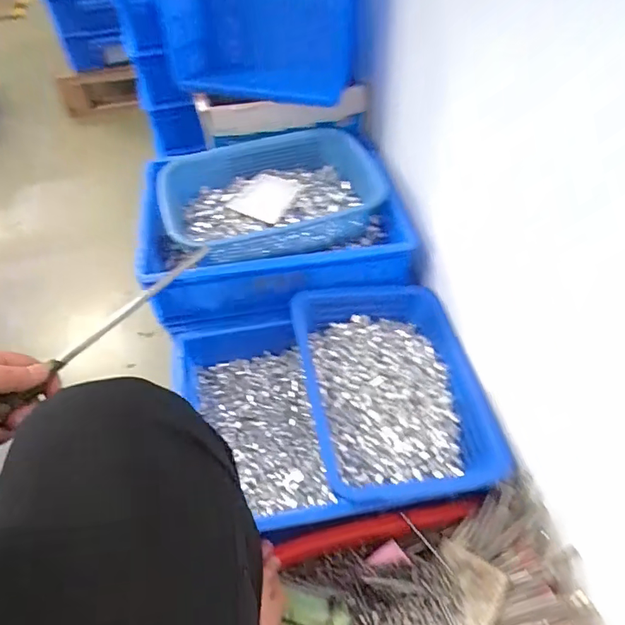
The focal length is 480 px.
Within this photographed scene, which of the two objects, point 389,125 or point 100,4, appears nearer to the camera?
point 389,125

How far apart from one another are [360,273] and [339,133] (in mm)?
316

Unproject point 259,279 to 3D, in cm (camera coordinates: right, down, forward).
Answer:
(-7.9, -4.8, 71.0)

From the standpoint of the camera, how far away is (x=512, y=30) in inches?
32.18

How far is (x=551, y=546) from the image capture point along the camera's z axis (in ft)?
1.848

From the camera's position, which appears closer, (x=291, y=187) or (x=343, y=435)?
(x=343, y=435)

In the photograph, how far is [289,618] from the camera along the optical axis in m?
0.579

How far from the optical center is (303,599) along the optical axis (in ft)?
1.943

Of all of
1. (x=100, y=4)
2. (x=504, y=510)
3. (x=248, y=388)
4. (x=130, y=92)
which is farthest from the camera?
(x=130, y=92)

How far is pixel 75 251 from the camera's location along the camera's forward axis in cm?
111.5

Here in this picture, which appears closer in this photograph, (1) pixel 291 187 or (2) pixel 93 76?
(1) pixel 291 187

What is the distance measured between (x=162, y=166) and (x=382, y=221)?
0.412 metres

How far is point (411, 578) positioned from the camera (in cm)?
59.8

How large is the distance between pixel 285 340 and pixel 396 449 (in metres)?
0.250

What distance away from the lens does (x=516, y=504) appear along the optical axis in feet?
1.981

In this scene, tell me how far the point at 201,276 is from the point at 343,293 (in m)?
0.213

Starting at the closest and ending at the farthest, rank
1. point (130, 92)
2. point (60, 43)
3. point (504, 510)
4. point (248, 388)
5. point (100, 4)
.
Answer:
point (504, 510), point (248, 388), point (100, 4), point (130, 92), point (60, 43)

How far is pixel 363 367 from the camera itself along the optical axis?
72.0 centimetres

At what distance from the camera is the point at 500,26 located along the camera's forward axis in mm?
847

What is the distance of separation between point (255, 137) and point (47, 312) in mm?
643

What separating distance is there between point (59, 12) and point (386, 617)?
1.893 m

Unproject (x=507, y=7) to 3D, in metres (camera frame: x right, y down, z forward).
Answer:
(0.324, -0.507, 0.800)

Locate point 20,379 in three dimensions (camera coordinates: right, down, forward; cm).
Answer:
(-23.6, 5.4, 38.9)
